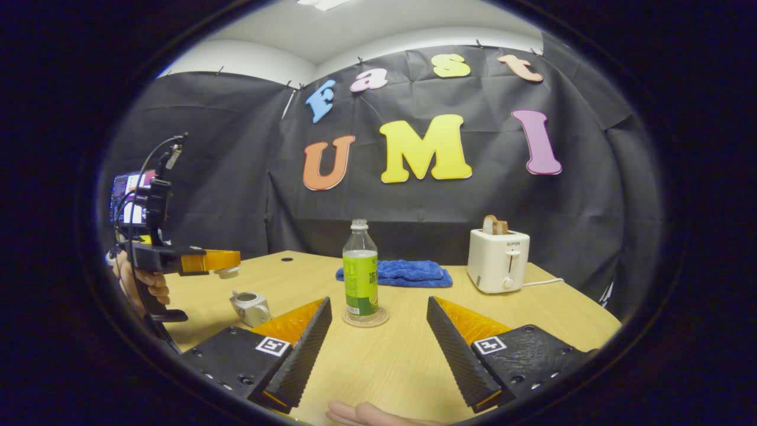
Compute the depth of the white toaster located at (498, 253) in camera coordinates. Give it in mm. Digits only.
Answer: 356
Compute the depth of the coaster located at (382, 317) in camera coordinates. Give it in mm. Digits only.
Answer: 321
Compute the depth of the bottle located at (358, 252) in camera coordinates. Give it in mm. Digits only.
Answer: 303
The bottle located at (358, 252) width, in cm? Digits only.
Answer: 5.5
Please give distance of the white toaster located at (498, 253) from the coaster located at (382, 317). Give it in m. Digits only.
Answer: 0.289
